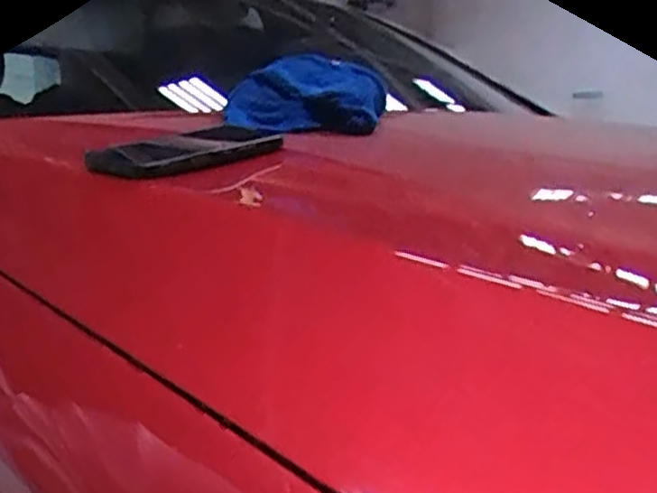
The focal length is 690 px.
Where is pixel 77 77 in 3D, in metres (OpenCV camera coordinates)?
(-0.752, -0.506, 2.071)

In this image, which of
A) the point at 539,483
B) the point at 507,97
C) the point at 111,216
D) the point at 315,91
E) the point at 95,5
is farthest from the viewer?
the point at 95,5

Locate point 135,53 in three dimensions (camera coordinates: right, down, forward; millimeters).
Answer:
(-578, -578, 2078)

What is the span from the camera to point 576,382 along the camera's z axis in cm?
39.5

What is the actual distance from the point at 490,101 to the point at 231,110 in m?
1.124

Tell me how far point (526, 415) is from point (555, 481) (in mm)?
49

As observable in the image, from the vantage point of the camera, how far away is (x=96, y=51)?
6.842 feet

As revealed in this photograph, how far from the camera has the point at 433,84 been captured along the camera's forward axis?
1.824 meters

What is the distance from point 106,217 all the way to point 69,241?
0.226ft

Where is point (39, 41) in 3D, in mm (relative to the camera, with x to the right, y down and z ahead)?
(-871, -618, 2085)

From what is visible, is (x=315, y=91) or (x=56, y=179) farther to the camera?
(x=56, y=179)

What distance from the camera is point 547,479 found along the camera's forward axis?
0.471 meters

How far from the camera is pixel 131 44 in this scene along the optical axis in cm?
208.0

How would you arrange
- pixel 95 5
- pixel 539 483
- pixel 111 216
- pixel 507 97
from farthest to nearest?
pixel 95 5, pixel 507 97, pixel 111 216, pixel 539 483

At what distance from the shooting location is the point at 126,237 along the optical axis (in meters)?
1.022

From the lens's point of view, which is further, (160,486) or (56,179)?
(56,179)

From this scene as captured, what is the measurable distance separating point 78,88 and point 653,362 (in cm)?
205.9

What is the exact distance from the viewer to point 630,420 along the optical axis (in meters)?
0.373

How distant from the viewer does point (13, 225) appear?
1054 millimetres

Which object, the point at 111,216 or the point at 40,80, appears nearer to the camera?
the point at 111,216

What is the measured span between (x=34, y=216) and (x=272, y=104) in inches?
20.58

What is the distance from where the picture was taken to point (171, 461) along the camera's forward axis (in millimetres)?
348

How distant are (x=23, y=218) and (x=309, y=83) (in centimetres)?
57.0
